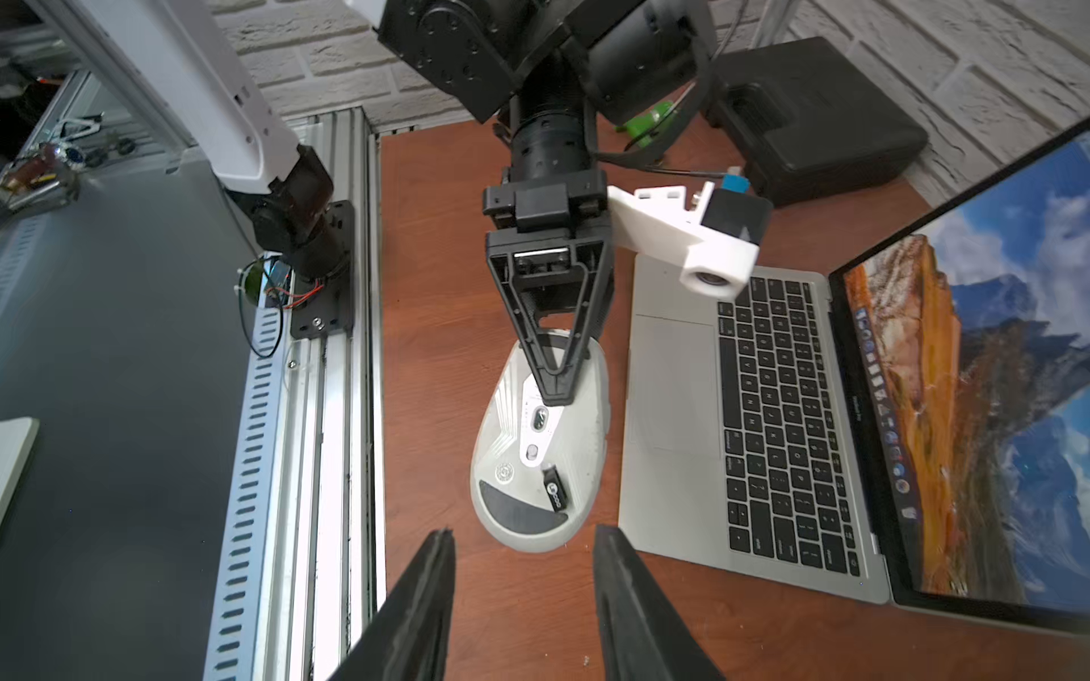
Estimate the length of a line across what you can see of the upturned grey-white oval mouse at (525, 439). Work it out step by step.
Real size ≈ 6.4 cm
Edge pixels: (479, 430), (605, 456)
Size in pixels = √((605 - 479)² + (456 - 430)²) = 129 px
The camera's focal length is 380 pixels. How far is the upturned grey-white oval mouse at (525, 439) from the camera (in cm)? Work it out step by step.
Depth = focal length × real size / size in pixels = 380 × 6.4 / 129 = 18.9 cm
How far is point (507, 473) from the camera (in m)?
0.18
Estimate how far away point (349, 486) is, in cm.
37.1
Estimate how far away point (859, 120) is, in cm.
46.9
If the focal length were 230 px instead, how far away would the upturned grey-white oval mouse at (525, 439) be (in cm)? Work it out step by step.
Depth = focal length × real size / size in pixels = 230 × 6.4 / 129 = 11.4 cm
